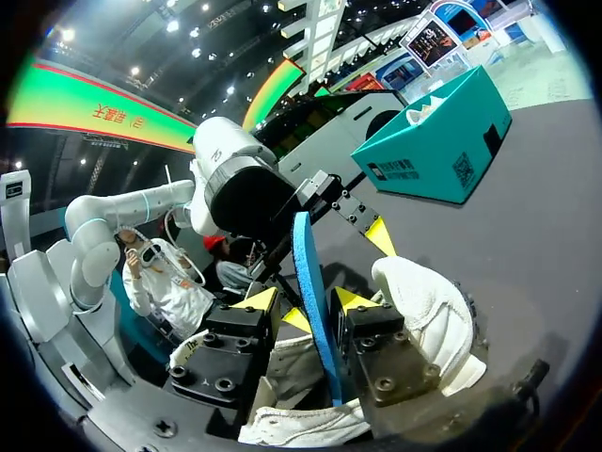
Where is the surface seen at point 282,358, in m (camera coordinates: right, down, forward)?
(-0.017, 0.106, 0.122)

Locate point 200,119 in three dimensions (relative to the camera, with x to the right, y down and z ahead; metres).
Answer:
(-3.569, -3.336, 5.551)

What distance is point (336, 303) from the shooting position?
0.326 feet

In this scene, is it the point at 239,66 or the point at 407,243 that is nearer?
the point at 407,243

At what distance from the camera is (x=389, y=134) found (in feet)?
1.830

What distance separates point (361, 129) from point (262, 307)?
8.923 feet

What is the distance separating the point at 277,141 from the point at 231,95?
4.880m

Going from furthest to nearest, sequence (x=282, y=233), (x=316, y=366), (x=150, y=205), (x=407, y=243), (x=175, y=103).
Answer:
(x=175, y=103), (x=150, y=205), (x=407, y=243), (x=282, y=233), (x=316, y=366)

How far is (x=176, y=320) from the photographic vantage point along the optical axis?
3.140ft

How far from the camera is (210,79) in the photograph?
4578 millimetres

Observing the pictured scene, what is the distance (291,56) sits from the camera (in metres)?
5.409

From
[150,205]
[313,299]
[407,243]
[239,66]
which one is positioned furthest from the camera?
[239,66]

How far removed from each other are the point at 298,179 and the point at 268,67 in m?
5.732

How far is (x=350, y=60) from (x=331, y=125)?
20.069 feet

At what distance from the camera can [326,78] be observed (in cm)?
602.0

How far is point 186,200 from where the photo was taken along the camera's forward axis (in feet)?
1.943

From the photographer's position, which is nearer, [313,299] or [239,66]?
[313,299]

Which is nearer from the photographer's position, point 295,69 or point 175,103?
point 175,103

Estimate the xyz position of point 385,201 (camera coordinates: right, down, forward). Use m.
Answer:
(0.206, -0.039, 0.486)

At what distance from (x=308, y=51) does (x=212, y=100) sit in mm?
3959

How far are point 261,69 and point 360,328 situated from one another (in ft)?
25.019

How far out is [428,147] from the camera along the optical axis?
23.1 centimetres

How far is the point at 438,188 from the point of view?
0.906 ft
